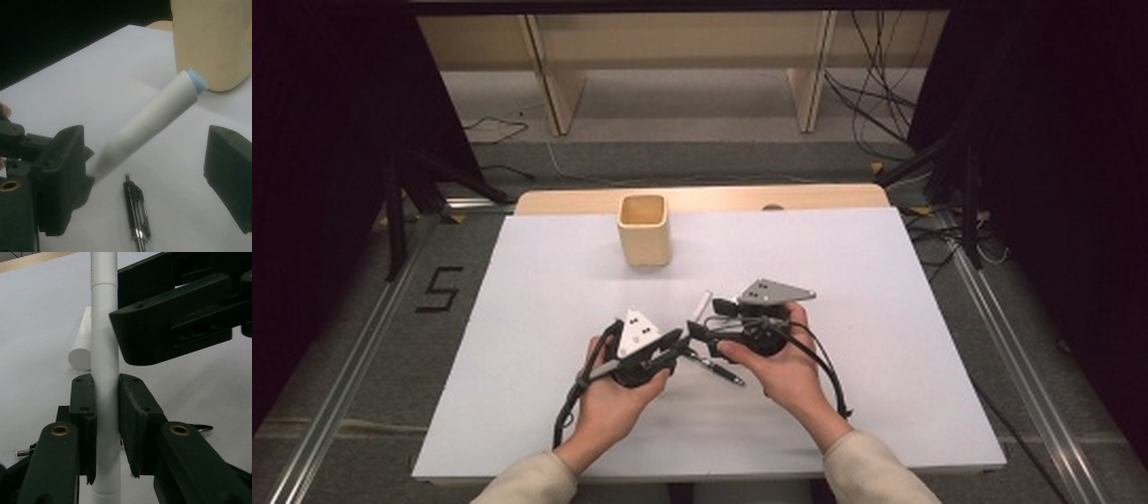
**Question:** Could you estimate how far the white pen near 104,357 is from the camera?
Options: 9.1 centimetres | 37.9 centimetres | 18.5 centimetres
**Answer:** 9.1 centimetres

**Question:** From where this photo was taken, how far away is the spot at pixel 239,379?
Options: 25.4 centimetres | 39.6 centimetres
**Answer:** 25.4 centimetres

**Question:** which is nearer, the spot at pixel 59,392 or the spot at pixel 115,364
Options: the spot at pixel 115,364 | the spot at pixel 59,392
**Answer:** the spot at pixel 115,364

